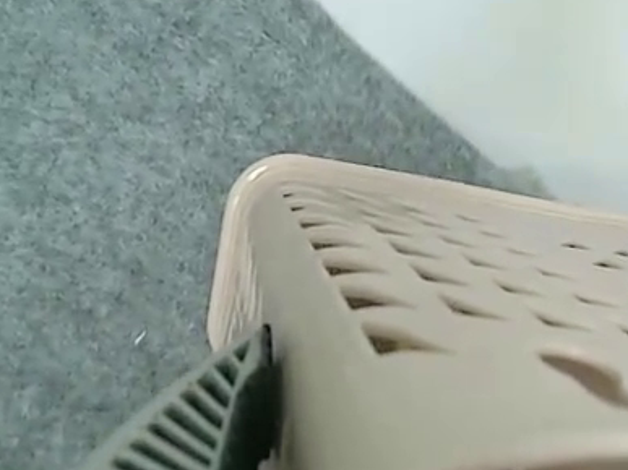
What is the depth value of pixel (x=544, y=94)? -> 23.2 centimetres.
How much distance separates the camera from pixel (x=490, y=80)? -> 22.8 centimetres.
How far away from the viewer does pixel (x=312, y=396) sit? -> 11.2 centimetres.
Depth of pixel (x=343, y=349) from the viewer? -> 11.5 centimetres.
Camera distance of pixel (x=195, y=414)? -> 11.0 centimetres.
